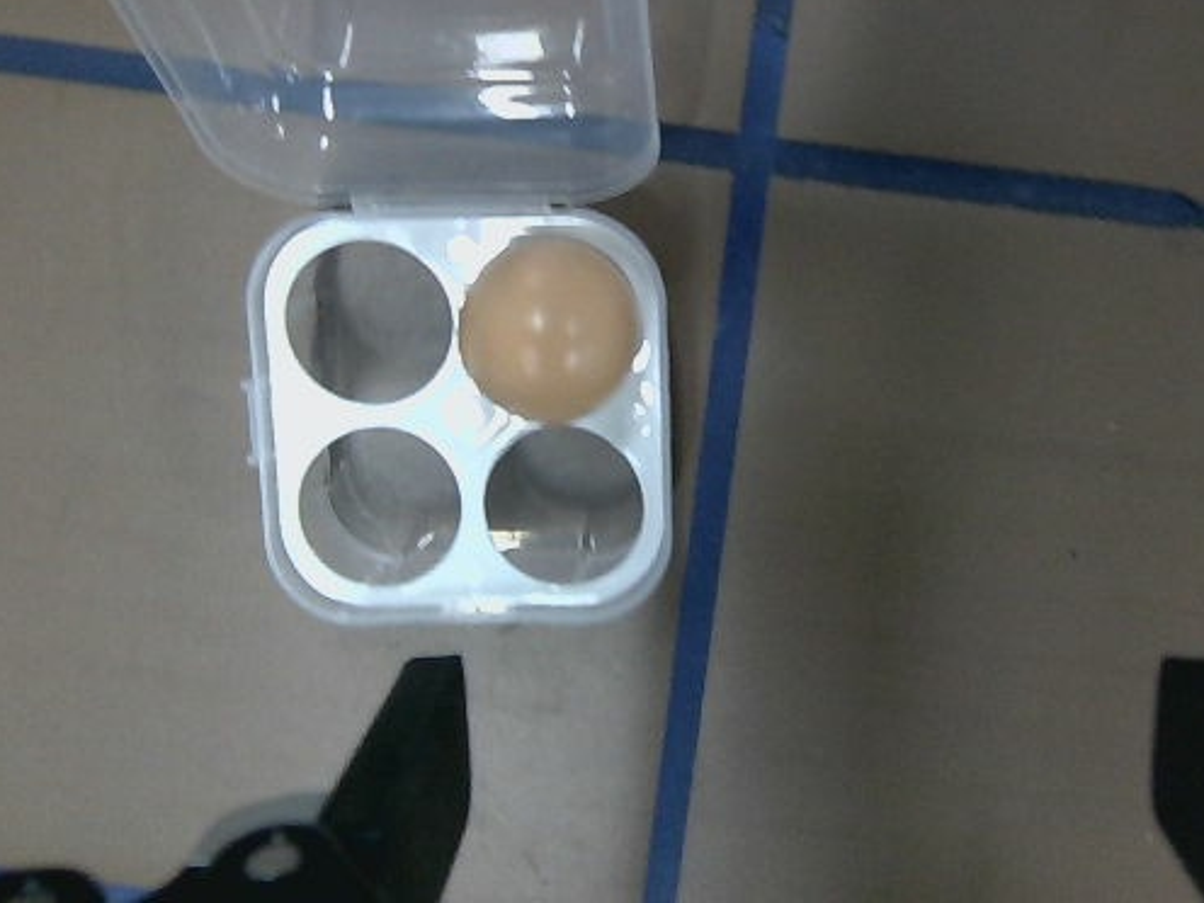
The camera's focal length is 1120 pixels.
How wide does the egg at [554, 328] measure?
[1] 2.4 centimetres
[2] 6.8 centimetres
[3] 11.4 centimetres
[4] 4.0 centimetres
[4] 4.0 centimetres

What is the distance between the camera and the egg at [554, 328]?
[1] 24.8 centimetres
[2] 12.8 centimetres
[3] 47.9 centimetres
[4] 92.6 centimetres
[1] 24.8 centimetres

